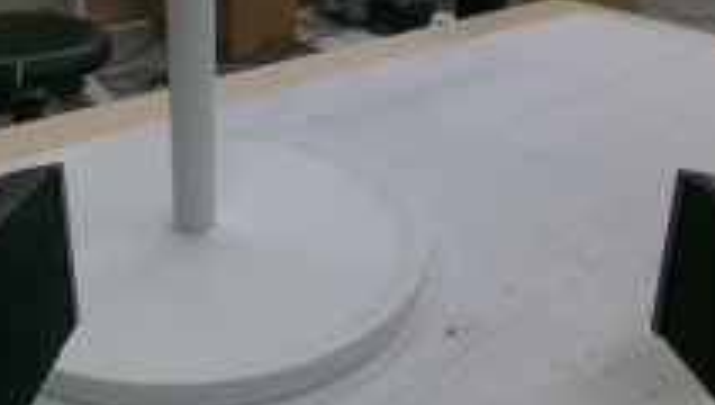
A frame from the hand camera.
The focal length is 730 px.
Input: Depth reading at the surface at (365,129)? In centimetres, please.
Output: 47.3cm, roughly.
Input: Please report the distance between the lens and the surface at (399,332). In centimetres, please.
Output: Looks like 29.2cm.
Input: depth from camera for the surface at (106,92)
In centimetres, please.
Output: Somewhere near 198.2cm.
